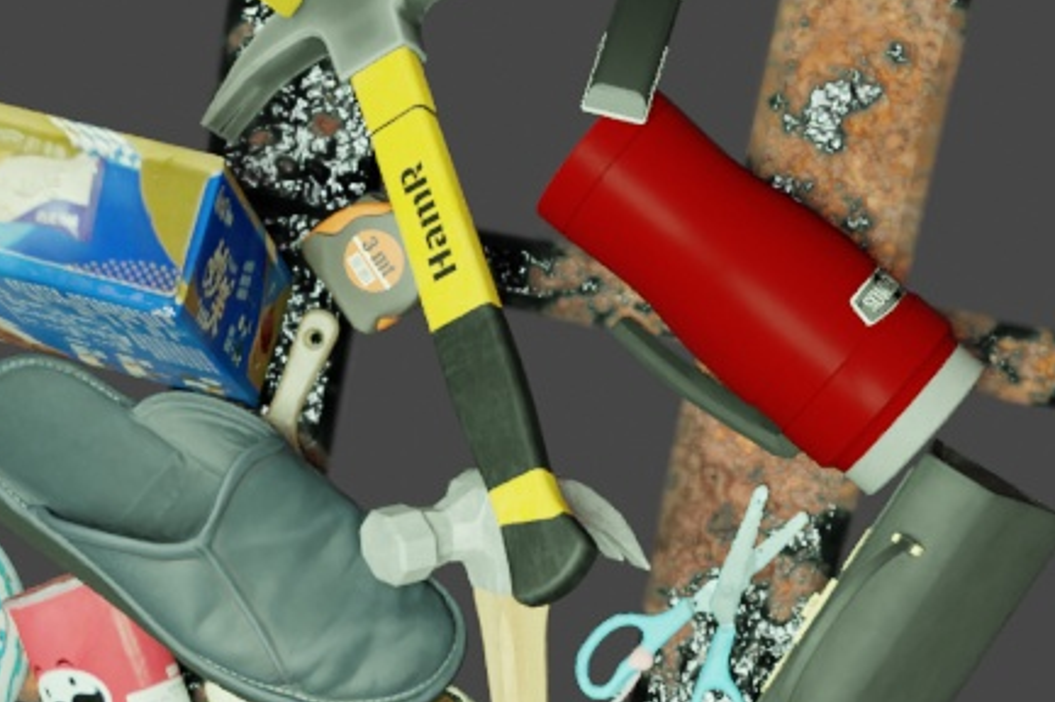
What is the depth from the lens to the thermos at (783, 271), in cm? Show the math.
Edge pixels: (580, 138), (932, 437)
Physical span across the view ≈ 20.9 cm
Span in pixels = √((932 - 580)² + (437 - 138)²) = 462 px
Focal length ≈ 2240 px
Distance = focal length × physical span / span in pixels = 2240 × 20.9 / 462 = 101.3 cm
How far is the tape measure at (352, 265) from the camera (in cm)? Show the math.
Edge pixels: (335, 211), (393, 326)
Physical span across the view ≈ 6.0 cm
Span in pixels = √((393 - 335)² + (326 - 211)²) = 129 px
Distance = focal length × physical span / span in pixels = 2240 × 6.0 / 129 = 104.2 cm
